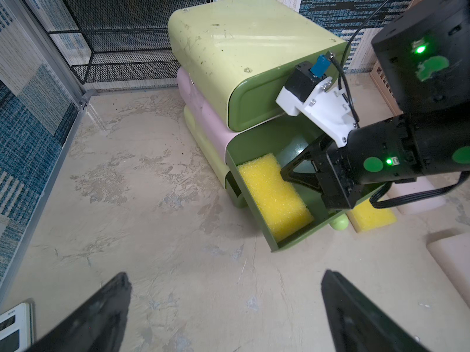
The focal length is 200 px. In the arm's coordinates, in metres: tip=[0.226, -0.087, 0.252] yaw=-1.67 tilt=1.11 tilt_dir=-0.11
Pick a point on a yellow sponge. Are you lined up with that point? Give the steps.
Yellow sponge: at (286, 214)
Where the gripper would land, going straight down: (227, 312)
Offset right in the image ≈ 0.081 m
Offset up in the image ≈ 0.102 m
Image right, in the arm's axes = (cos(yaw), sin(yaw)) = (cos(-1.67), sin(-1.67)) = (-0.099, -0.995)
Image up, in the arm's axes = (-sin(yaw), cos(yaw)) = (0.995, -0.099)
Move = offset right × image right + offset up × image up = 0.081 × (-0.099, -0.995) + 0.102 × (0.995, -0.099) = (0.093, -0.091) m
New position = tip + move = (0.226, -0.087) + (0.093, -0.091) = (0.319, -0.178) m
Length of the move = √(0.093² + (-0.091)²) = 0.130 m
Lined up (within 0.02 m)? 0.130 ≥ 0.02, so no
